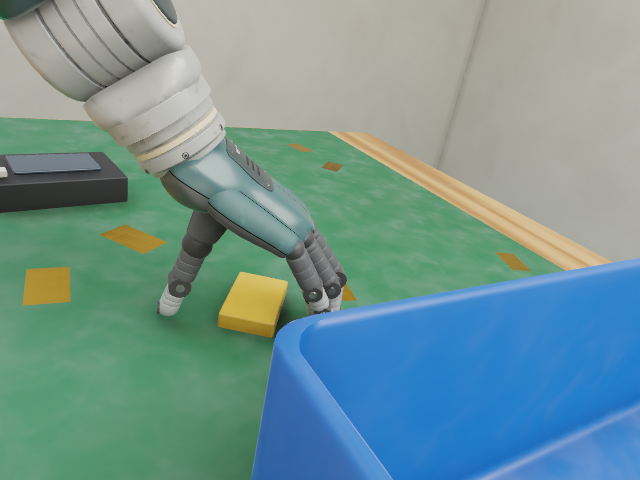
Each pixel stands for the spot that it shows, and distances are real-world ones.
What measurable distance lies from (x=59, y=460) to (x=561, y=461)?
300mm

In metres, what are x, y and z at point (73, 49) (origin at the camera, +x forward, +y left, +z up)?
(0.250, 0.124, 0.096)

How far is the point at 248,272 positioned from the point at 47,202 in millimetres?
229

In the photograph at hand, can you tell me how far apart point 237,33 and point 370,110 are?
3.178 feet

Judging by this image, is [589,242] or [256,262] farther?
[589,242]

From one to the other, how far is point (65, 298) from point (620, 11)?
2.895 metres

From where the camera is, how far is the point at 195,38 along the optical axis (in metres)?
2.384

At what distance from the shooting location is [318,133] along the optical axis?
3.371ft

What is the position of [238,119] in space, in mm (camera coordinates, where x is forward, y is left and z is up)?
(2679, 439, 649)

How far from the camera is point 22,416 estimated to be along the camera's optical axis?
28.6 cm

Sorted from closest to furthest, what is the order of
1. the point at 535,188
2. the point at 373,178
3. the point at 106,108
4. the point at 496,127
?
the point at 106,108 → the point at 373,178 → the point at 535,188 → the point at 496,127

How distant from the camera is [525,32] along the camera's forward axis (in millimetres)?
2896

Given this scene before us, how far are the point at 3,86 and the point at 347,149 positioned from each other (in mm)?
1861

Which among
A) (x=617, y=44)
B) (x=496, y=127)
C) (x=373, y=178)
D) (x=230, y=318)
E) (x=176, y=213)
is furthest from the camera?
(x=496, y=127)

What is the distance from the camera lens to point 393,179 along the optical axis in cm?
83.1

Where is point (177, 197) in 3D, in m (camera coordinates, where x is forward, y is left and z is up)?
(0.304, 0.087, 0.026)

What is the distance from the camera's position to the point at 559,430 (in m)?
0.331

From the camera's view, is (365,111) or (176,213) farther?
(365,111)

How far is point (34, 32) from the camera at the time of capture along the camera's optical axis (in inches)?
9.63

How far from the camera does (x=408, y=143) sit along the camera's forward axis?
3.351 metres

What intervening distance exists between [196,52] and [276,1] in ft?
1.582

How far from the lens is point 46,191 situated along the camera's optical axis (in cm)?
51.0

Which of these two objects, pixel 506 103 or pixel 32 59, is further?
pixel 506 103
